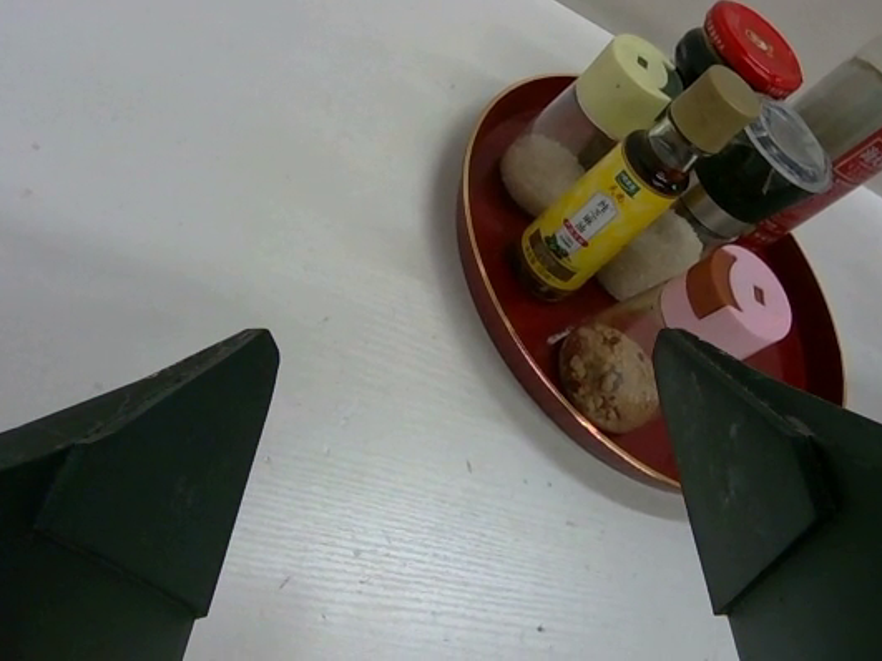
> How far does the hand have to reach forward to get level with the small bottle @ <645, 175>? Say it as you would aloud.
Thirteen centimetres
> Please report the left/right offset of the small bottle @ <645, 175> from the gripper. Say it as you would aloud.
Right eight centimetres
> closest to fingertips? the yellow label @ <607, 208> / the red-capped jar @ <736, 39>
The yellow label
> How far are the gripper fingertips from the plate @ <504, 316>? Say it as you would aloud.
Seventeen centimetres
